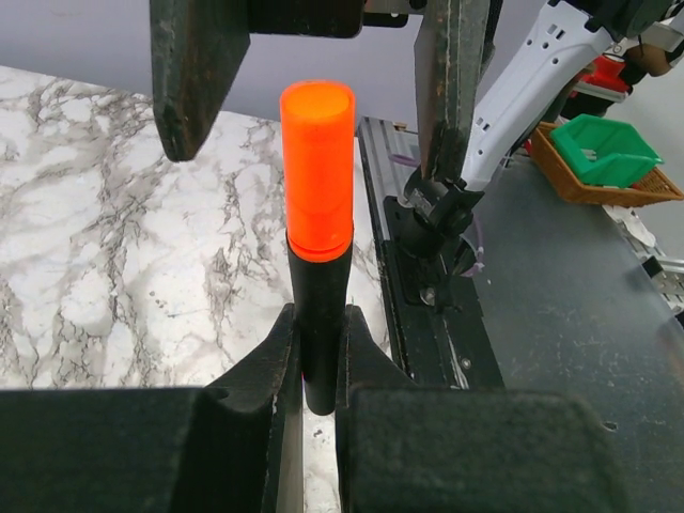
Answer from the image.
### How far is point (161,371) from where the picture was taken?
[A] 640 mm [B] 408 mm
[B]

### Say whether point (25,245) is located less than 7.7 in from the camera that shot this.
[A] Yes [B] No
[B]

